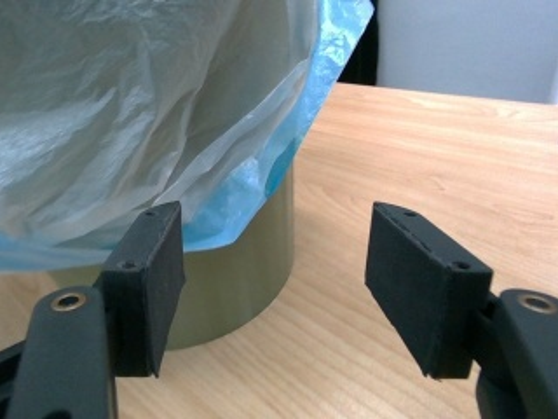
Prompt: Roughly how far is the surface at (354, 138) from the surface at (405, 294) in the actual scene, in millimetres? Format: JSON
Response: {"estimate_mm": 354}

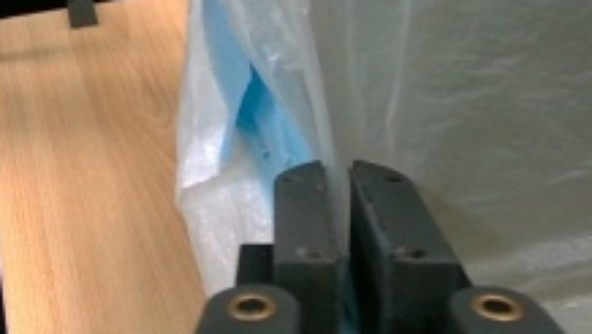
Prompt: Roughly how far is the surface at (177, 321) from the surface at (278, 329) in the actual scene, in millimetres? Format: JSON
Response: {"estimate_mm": 190}

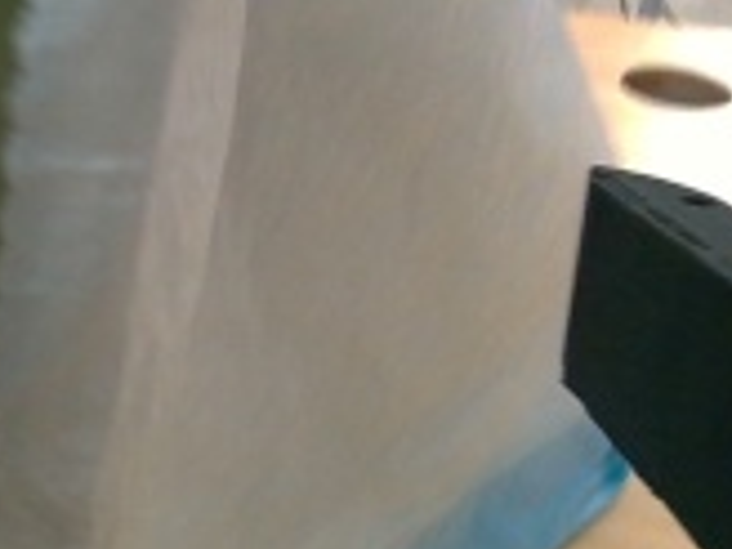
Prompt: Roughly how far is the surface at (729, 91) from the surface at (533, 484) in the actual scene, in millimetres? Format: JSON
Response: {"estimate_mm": 307}

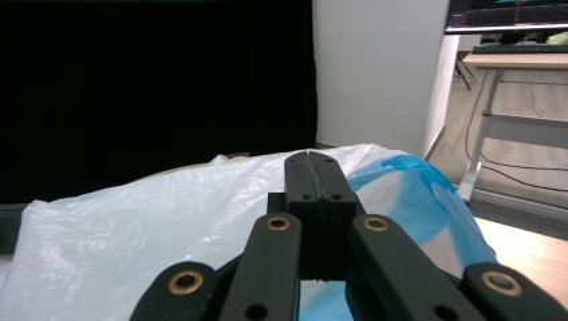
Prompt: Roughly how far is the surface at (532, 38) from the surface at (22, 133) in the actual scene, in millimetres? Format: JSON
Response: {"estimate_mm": 2128}

